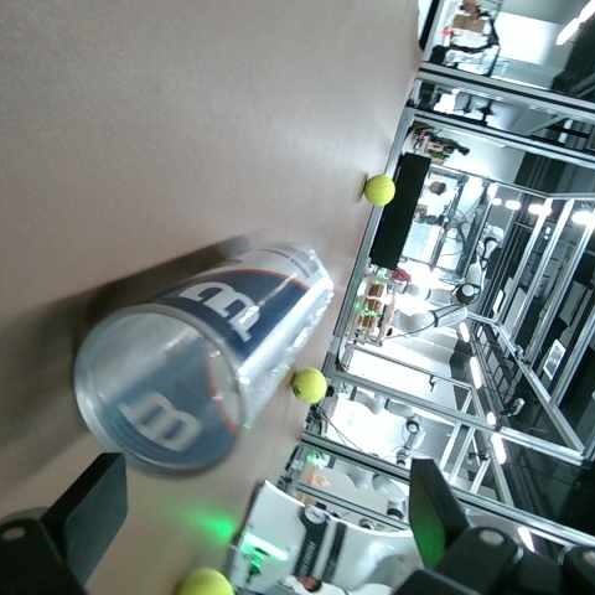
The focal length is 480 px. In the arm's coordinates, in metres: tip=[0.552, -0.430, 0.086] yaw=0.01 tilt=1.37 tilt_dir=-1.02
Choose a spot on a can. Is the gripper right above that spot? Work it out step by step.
Can: pixel (203, 361)
Going straight down, the gripper lands at: (36, 392)
Gap right in the image ~ 0.047 m
Gap up in the image ~ -0.050 m, ignoring height (the point only appears above the landing spot because of the viewpoint)
Image right, in the arm's axes = (cos(yaw), sin(yaw)) = (cos(0.01), sin(0.01)) = (1.000, 0.010)
Image up, in the arm's axes = (-sin(yaw), cos(yaw)) = (-0.010, 1.000)
Move = gap right * image right + gap up * image up = 0.047 * (1.000, 0.010) + (-0.050) * (-0.010, 1.000) = (0.048, -0.050) m
New position = tip + move = (0.552, -0.430) + (0.048, -0.050) = (0.600, -0.480) m
Length of the move = sqrt(0.048**2 + (-0.050)**2) = 0.069 m
Lined up (within 0.02 m)? 0.069 >= 0.02, so no
